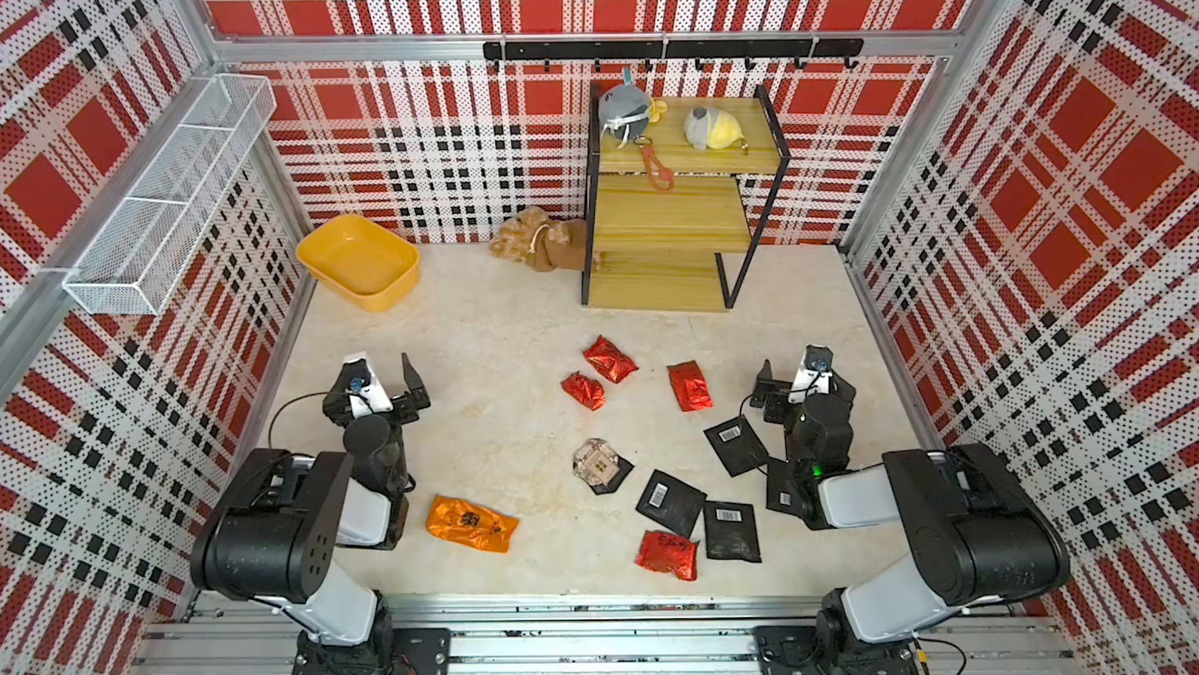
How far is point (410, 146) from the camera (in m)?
1.10
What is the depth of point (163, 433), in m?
0.82
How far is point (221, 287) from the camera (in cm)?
96.6
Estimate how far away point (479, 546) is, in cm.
84.6
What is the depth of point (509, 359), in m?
1.06
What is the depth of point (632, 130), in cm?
87.3
